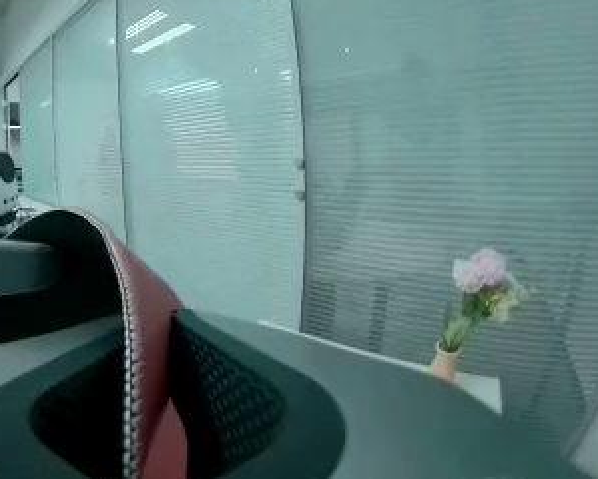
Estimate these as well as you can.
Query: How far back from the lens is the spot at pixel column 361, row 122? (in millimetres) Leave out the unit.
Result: 924
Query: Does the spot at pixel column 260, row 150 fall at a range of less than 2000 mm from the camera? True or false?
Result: true
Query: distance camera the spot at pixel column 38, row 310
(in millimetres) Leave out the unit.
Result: 129
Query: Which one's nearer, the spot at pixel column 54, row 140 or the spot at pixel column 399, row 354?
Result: spot at pixel column 399, row 354
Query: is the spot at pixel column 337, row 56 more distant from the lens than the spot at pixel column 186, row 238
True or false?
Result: false
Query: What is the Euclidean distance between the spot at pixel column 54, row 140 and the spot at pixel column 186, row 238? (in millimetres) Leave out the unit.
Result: 1594
